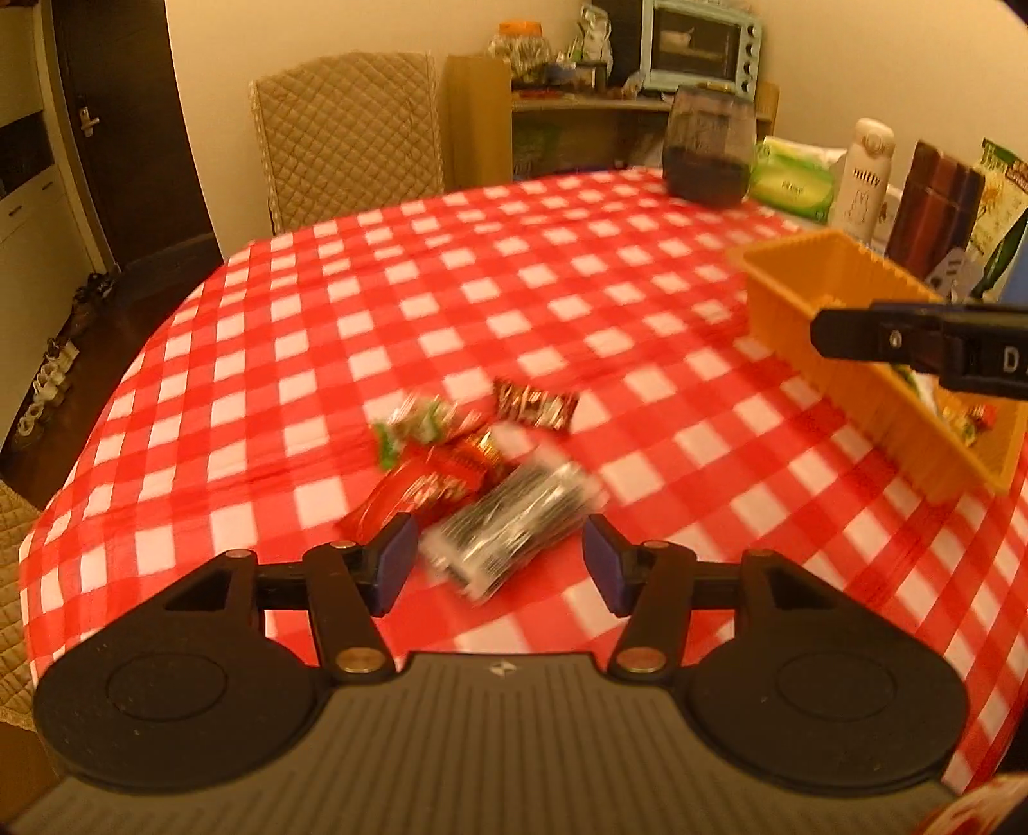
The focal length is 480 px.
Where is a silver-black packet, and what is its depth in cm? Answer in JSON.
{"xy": [514, 521], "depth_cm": 21.7}
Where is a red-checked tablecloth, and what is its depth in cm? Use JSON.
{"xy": [514, 270], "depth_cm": 42.0}
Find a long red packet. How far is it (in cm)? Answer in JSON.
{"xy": [412, 489], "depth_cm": 22.4}
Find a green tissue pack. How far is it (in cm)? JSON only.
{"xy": [794, 174], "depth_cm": 54.9}
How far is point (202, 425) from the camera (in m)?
0.29
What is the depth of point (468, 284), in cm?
40.6
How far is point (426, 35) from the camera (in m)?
0.98
